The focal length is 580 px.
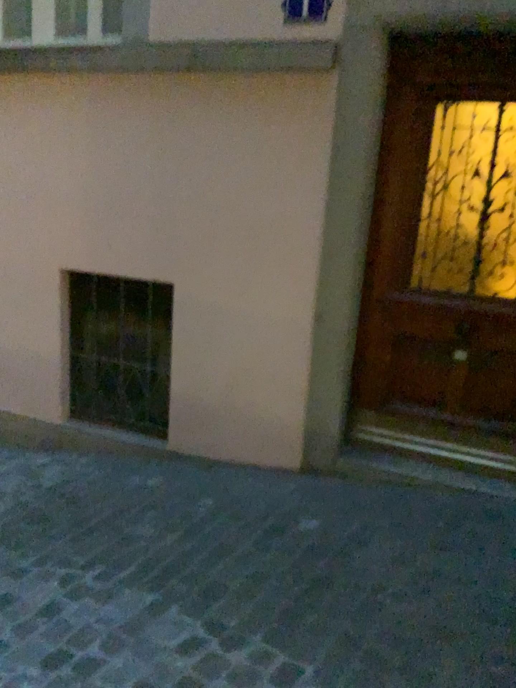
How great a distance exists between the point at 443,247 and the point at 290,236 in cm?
75

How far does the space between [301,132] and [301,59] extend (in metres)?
0.31

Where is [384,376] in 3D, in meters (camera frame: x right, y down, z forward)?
(0.66, 0.21, 3.00)

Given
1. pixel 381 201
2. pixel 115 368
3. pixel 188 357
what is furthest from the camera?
pixel 115 368

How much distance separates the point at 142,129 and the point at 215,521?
1.99 meters

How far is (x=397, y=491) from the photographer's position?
2707 millimetres

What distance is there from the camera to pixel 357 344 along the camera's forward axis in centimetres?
297

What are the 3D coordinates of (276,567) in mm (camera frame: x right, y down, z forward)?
(74, 865, 2168)

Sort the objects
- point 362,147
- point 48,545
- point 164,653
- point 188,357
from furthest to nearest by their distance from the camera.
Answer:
point 188,357, point 362,147, point 48,545, point 164,653

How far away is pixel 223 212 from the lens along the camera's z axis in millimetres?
2934

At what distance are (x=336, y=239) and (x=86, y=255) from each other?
1460mm

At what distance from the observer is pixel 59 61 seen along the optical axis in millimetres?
3084

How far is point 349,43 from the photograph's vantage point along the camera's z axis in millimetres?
2549

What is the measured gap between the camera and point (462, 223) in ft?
9.09

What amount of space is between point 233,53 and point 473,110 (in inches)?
45.1

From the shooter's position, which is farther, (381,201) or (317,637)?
(381,201)

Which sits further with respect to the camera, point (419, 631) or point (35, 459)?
point (35, 459)

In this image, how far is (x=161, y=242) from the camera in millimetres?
3092

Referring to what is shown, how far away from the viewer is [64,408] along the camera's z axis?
3.61 meters

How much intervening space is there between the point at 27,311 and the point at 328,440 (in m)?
1.99

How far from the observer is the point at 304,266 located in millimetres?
2836

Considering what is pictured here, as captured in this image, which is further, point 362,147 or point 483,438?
point 483,438

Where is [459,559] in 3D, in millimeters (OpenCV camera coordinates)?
(761, 836, 2172)
